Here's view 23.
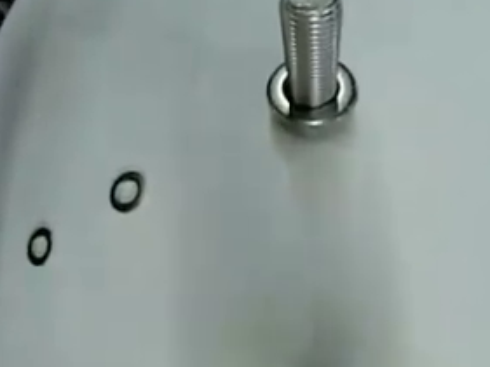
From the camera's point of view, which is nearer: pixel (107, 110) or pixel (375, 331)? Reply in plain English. Looking at pixel (107, 110) and pixel (375, 331), what sits nearer the lens is pixel (375, 331).
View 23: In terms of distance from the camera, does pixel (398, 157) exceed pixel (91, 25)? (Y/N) N
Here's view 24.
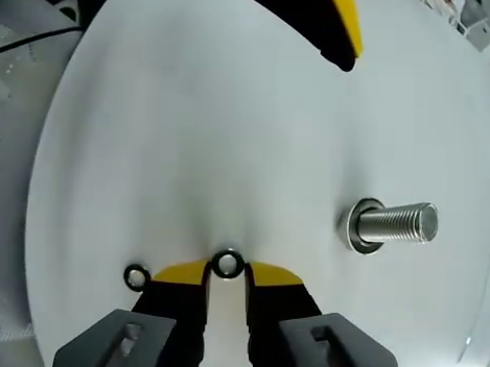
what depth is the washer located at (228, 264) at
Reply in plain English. In this image, the depth of the washer located at (228, 264) is roughly 124 mm.
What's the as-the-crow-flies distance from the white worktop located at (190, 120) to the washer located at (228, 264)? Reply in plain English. The white worktop located at (190, 120) and the washer located at (228, 264) sit about 94 mm from each other.
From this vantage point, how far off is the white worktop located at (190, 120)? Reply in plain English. The white worktop located at (190, 120) appears at a camera distance of 138 mm.
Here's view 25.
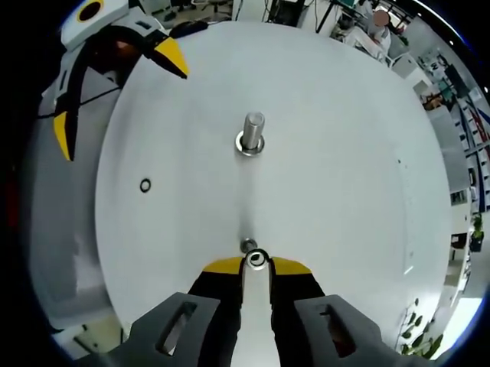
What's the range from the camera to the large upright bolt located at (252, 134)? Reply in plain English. From the lens, the large upright bolt located at (252, 134) is about 157 mm away.
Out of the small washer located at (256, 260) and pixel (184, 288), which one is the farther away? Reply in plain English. Between the small washer located at (256, 260) and pixel (184, 288), the more distant from the lens is pixel (184, 288).
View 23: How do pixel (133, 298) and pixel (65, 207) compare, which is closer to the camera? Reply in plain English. Depth-wise, of pixel (133, 298) and pixel (65, 207), the nearer is pixel (133, 298).
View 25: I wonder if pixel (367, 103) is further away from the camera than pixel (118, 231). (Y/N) Y
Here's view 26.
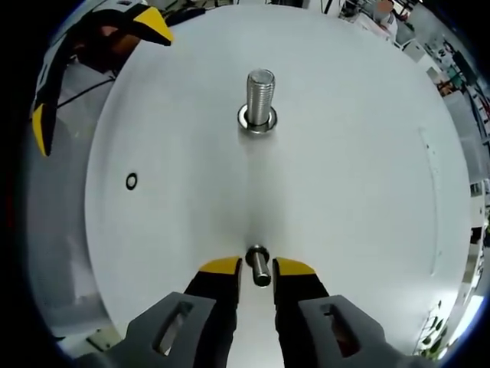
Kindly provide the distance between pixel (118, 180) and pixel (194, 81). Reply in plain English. The Euclidean distance from pixel (118, 180) to pixel (194, 81) measures 152 mm.
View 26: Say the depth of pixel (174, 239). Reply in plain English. The z-distance from the camera to pixel (174, 239) is 134 mm.
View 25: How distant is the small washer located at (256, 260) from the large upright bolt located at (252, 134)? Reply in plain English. A string stretched from the large upright bolt located at (252, 134) to the small washer located at (256, 260) would measure 119 mm.
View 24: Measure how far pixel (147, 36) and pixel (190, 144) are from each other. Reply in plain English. The 3D distance between pixel (147, 36) and pixel (190, 144) comes to 113 mm.
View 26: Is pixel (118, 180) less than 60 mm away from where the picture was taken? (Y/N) N
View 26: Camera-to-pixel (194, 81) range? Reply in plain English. Looking through the camera, pixel (194, 81) is about 164 mm away.
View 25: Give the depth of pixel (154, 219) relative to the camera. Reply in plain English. The camera sees pixel (154, 219) at a depth of 175 mm.
